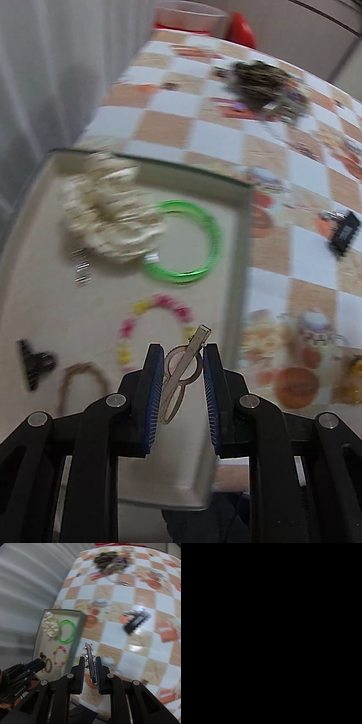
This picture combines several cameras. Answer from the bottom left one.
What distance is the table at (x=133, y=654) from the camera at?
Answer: 18.5 centimetres from the camera.
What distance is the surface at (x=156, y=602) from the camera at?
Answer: 17.6 centimetres from the camera.
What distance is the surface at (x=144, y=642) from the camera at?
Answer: 17.8 centimetres from the camera.
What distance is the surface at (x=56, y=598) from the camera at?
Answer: 59.6 centimetres from the camera.
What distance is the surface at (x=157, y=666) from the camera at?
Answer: 15.0 centimetres from the camera.
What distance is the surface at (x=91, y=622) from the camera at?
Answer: 25.2 centimetres from the camera.
